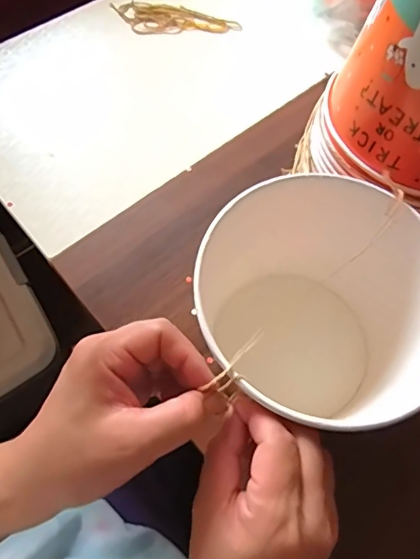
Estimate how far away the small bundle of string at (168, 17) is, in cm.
60.2
